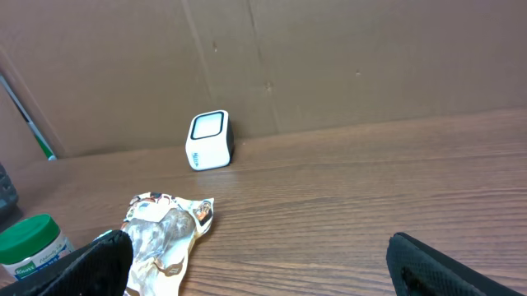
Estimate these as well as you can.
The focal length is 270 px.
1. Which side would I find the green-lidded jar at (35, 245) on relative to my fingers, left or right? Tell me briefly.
Left, judging by the image.
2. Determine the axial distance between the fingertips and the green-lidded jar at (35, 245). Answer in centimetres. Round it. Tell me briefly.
Approximately 17 cm.
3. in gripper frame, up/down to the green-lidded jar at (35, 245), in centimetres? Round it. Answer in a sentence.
The green-lidded jar at (35, 245) is 18 cm down.
